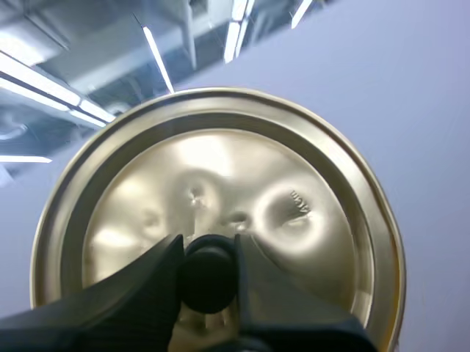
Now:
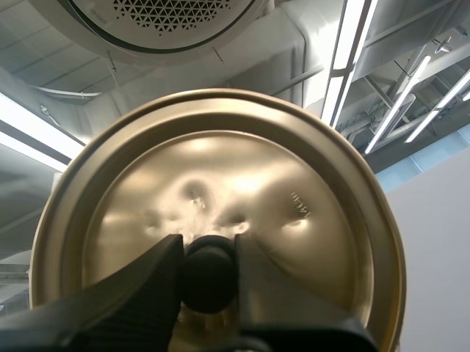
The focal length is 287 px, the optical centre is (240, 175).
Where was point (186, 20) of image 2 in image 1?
out of view
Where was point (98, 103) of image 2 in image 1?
out of view
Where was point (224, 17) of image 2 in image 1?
out of view
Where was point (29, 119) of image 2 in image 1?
out of view
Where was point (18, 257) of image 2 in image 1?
out of view
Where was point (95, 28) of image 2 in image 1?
out of view
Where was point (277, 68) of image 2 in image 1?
out of view
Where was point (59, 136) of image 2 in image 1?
out of view
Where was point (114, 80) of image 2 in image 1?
out of view
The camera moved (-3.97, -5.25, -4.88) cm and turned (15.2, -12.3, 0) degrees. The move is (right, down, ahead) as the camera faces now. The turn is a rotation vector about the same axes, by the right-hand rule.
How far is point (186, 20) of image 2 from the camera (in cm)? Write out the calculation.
Match in image 1: out of view, so can't triangulate
Depth: about 73.3 cm
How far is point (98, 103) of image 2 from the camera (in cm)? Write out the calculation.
Match in image 1: out of view, so can't triangulate
Depth: about 121.6 cm
